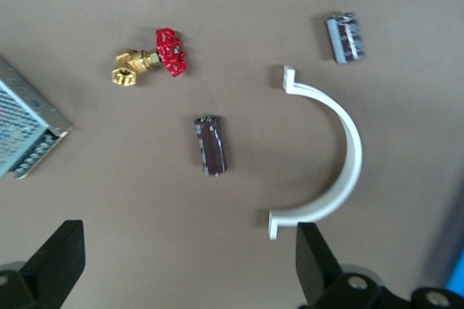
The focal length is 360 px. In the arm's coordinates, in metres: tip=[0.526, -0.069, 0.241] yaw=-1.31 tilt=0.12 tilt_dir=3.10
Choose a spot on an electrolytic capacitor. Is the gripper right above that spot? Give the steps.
Electrolytic capacitor: pixel (212, 144)
Where the gripper would land: (210, 117)
Error right in the picture ≈ 0.003 m
Error up in the picture ≈ -0.029 m
Picture right, in the arm's axes = (cos(yaw), sin(yaw)) = (cos(-1.31), sin(-1.31)) = (0.258, -0.966)
Picture up, in the arm's axes = (-sin(yaw), cos(yaw)) = (0.966, 0.258)
Move = error right * picture right + error up * picture up = 0.003 * (0.258, -0.966) + (-0.029) * (0.966, 0.258) = (-0.027, -0.010) m
New position = tip + move = (0.526, -0.069) + (-0.027, -0.010) = (0.499, -0.079) m
Length of the move = sqrt((-0.027)^2 + (-0.010)^2) = 0.029 m
Lined up (within 0.02 m)? 0.029 >= 0.02, so no
